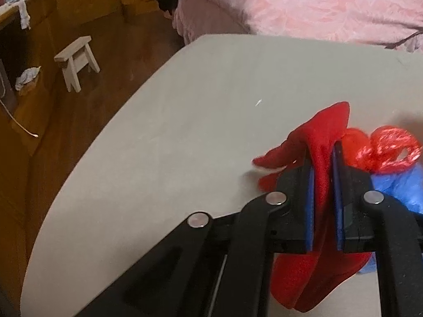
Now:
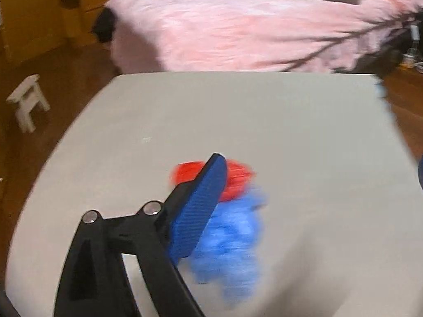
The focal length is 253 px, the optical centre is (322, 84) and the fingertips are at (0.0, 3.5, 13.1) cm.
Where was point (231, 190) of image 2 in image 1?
[399, 162]
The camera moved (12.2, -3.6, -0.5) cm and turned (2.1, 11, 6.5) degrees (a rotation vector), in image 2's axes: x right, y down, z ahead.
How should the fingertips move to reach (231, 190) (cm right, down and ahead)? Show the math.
In image 1: (399, 162)
Lens distortion: too large to triangulate
Depth ~ 20.9 cm
Right of the camera ~ -8.5 cm
Down from the camera ~ 9.9 cm
From the fingertips = (right, down, depth) - fingertips = (-8.5, 9.9, 20.9) - (0.0, 3.5, 13.1) = (-8.5, 6.4, 7.8) cm
Would the fingertips close on that exact spot? no
